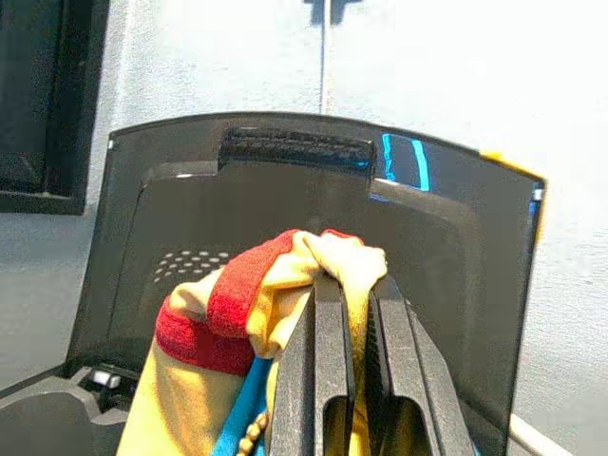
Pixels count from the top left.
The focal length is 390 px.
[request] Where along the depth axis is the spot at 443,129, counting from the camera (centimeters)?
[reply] ~51 cm.
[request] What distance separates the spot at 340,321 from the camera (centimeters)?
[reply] ~8 cm.
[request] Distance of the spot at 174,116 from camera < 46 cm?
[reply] No.
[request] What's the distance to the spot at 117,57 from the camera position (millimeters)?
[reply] ~604 mm.
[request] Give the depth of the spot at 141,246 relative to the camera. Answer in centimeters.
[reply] ~40 cm.
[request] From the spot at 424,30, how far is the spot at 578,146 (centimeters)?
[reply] ~25 cm.
